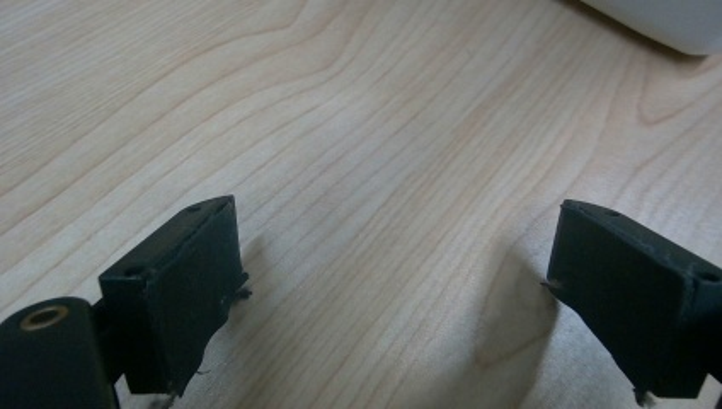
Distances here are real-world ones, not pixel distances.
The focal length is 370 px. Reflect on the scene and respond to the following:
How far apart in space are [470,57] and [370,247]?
80mm

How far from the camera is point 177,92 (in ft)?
0.41

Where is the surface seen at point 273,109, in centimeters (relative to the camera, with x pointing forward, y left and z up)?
(12.2, 2.9, 3.1)

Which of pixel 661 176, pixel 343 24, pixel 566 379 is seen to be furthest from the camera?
pixel 343 24

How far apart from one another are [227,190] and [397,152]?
5.3 cm

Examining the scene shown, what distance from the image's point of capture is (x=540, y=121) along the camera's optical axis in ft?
0.40

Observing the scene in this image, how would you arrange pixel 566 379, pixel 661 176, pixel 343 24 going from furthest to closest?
1. pixel 343 24
2. pixel 661 176
3. pixel 566 379

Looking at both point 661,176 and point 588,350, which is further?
point 661,176

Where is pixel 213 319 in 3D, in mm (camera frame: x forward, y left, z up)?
(76, 30, -24)

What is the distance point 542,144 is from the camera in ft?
0.39

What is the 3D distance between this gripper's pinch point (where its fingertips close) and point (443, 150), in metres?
0.03

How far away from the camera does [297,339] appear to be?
0.307ft

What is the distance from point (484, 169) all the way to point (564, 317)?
4.7 centimetres

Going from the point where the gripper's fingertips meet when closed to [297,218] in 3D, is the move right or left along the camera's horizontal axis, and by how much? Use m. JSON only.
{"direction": "left", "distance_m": 0.028}

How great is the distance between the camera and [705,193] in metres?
0.11

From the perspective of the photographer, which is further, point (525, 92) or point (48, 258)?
point (525, 92)

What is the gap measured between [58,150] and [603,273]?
5.98 inches

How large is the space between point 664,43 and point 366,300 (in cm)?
13.7

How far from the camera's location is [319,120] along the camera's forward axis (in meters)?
0.12

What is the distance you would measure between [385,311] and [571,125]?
8.6cm

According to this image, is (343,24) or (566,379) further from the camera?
(343,24)

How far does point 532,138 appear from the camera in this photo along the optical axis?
119mm

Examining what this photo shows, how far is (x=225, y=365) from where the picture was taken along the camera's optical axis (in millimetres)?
91

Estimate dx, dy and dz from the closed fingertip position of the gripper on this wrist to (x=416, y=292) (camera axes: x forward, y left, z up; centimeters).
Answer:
(-1.5, -0.5, -1.6)

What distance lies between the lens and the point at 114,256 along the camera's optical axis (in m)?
0.10

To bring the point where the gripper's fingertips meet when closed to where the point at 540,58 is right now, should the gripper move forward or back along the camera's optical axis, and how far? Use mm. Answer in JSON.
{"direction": "forward", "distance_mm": 19}

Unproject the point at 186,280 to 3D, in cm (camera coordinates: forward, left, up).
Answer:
(6.7, 3.2, -1.4)
